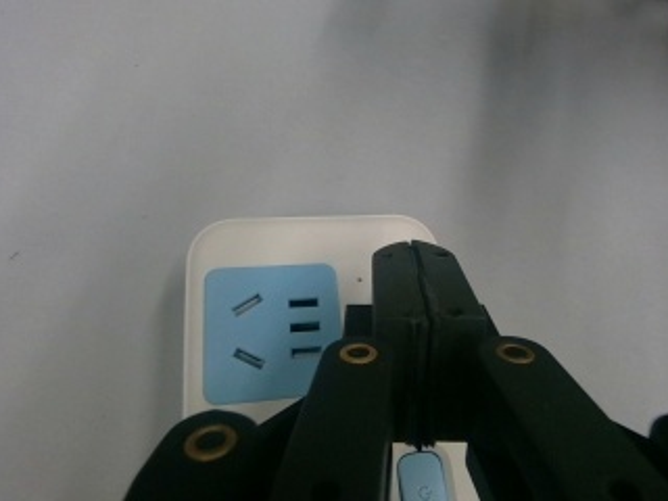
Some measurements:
1. The end socket at column 270, row 332 is how far from the blue button at column 422, row 476?
0.051 meters.
2. Give me the range from the camera to the blue button at column 422, row 476.
0.107 meters.
3. am i right that the surface at column 326, row 111 is further from camera than the end socket at column 270, row 332
Write 1 for yes and 0 for no.
1
4. Next, the distance between the surface at column 422, row 326 and the surface at column 343, row 247.
0.056 meters.
